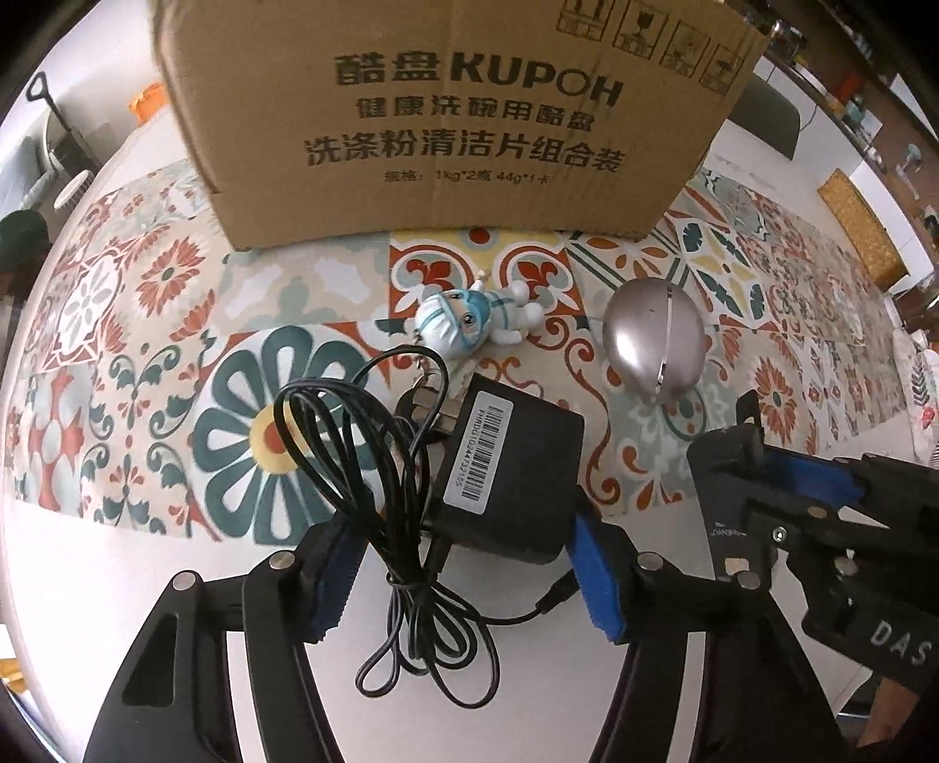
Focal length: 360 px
Q1. In photo terms, if a rope tied to the cardboard box near x=327, y=117 is pulled rightwards, does the cardboard box near x=327, y=117 move toward the centre or away from the centre?
A1. toward the centre

Q2. If the cardboard box near x=327, y=117 were pushed sideways toward the image's middle, would it go left or right?
A2. right

